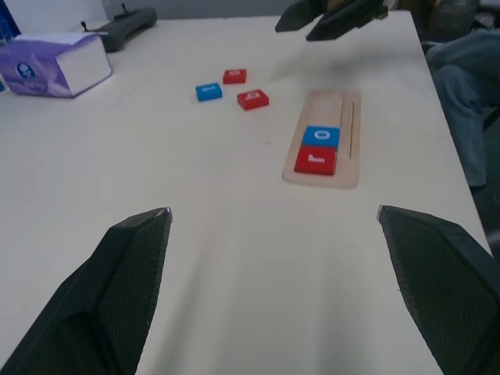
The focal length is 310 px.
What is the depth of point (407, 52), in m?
0.51
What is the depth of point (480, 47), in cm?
77.2
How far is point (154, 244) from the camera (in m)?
0.09
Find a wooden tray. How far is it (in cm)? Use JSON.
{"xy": [326, 107], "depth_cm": 37.5}
